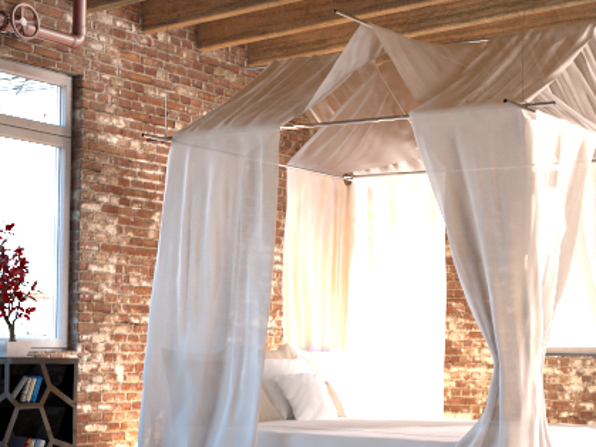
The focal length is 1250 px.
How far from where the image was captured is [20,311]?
26.7ft

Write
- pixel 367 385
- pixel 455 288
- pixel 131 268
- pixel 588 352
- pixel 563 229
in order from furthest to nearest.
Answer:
1. pixel 455 288
2. pixel 588 352
3. pixel 131 268
4. pixel 367 385
5. pixel 563 229

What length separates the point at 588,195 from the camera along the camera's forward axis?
7.60 meters

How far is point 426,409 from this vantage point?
8233 mm

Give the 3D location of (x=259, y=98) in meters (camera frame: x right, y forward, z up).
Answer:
(-0.22, 7.37, 0.71)

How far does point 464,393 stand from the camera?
9944 mm

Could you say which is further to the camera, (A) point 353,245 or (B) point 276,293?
(B) point 276,293

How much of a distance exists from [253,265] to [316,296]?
5.33 feet

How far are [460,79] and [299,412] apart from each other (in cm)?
217

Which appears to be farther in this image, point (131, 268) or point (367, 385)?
point (131, 268)

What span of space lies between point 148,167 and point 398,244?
187 cm

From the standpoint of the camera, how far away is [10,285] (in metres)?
7.78

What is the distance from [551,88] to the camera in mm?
7202

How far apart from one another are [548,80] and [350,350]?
3.04 metres

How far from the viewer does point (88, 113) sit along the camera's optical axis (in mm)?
8574

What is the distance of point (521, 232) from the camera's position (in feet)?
19.5

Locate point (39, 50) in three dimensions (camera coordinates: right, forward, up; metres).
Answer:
(-1.61, 8.26, 1.07)

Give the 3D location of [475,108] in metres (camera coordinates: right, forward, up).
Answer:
(0.86, 6.09, 0.55)

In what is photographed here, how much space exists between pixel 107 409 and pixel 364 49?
318 cm

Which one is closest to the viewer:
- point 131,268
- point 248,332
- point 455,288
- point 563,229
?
point 563,229

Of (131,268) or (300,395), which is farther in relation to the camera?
(131,268)

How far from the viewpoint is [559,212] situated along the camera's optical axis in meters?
6.18

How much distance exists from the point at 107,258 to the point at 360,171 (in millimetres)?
1797
